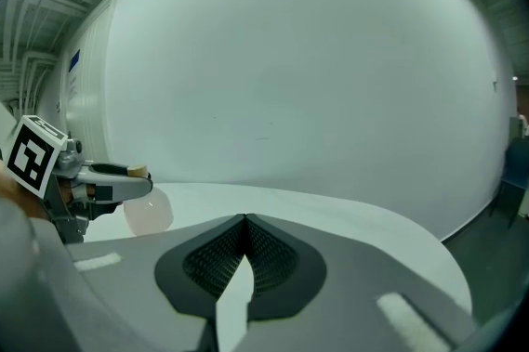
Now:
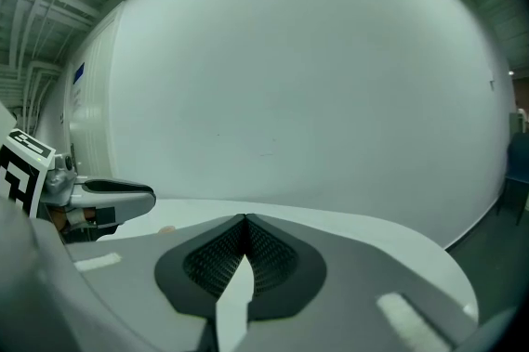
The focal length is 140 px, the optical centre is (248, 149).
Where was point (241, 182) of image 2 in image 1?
[237, 165]
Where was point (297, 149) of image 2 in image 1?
[295, 133]
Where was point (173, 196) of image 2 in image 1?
[168, 180]
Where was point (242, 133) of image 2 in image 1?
[238, 115]
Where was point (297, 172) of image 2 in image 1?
[293, 156]
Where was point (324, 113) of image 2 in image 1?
[322, 98]
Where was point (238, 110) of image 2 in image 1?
[235, 92]
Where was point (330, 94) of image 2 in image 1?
[330, 79]
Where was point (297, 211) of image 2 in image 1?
[293, 195]
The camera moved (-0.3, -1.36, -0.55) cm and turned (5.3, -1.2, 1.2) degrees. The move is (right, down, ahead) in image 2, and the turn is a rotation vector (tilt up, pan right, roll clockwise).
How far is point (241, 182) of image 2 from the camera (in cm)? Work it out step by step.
Match in image 1: (237, 165)
Lens distortion: small
Corrected for the turn = (237, 165) rotated by (-5.3, 1.2, -1.2) degrees = (240, 178)
Disparity in y = 178 - 182 = -4 px, too small to triangulate
Depth ~ 48.9 cm
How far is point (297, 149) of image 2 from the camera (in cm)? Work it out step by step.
Match in image 1: (295, 133)
Lens distortion: small
Corrected for the turn = (295, 133) rotated by (-5.3, 1.2, -1.2) degrees = (298, 145)
Disparity in y = 145 - 149 = -4 px, too small to triangulate
Depth ~ 44.1 cm
